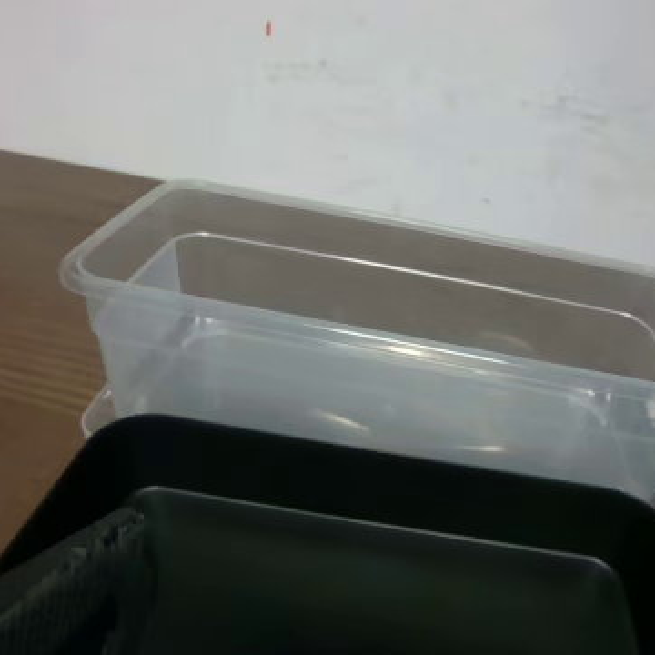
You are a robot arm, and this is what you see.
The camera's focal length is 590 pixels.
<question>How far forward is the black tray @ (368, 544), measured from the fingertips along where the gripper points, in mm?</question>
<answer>That'd be 141 mm.</answer>
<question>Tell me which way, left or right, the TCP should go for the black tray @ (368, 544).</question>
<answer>Left, I think.</answer>
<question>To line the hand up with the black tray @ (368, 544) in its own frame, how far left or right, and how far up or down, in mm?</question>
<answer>The gripper should go 20 mm left and 149 mm down.</answer>
